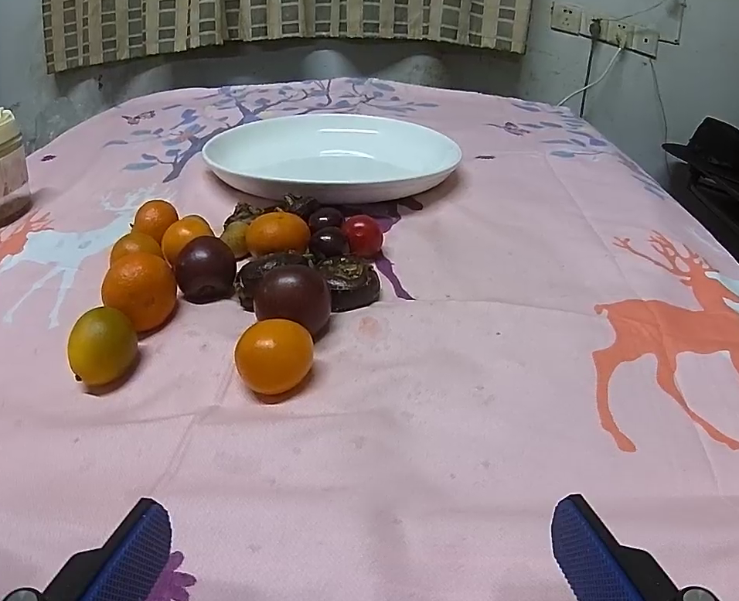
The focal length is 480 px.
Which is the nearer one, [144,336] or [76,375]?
[76,375]

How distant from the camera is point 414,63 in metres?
1.229

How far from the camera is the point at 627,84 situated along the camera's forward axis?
117.7 cm

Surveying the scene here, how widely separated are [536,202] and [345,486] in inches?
14.00

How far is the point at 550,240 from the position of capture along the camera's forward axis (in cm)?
36.7

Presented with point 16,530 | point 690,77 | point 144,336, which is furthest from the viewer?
point 690,77

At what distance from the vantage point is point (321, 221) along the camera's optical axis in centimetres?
33.9

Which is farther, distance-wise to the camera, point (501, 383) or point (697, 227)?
point (697, 227)

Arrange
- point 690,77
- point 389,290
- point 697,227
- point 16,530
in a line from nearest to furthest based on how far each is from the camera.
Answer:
point 16,530, point 389,290, point 697,227, point 690,77

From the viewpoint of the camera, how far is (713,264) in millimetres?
355

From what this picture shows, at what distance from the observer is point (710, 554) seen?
0.133 meters

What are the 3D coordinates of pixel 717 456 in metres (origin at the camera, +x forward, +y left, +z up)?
(0.189, -0.183, -0.074)

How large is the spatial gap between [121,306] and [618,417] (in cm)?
26.9

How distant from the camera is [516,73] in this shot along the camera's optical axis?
3.991ft

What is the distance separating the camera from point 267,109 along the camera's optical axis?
0.697m

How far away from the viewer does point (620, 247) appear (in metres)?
0.362

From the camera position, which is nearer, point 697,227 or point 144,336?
point 144,336

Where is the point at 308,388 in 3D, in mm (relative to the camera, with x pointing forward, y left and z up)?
(221, 29, -41)

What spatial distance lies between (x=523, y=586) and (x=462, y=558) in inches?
0.94

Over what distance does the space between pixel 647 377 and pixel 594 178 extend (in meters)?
0.337

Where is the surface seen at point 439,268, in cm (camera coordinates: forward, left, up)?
(32.6, -4.8, 2.3)

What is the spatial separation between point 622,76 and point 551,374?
1.351 meters

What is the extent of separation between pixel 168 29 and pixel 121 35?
0.216 m
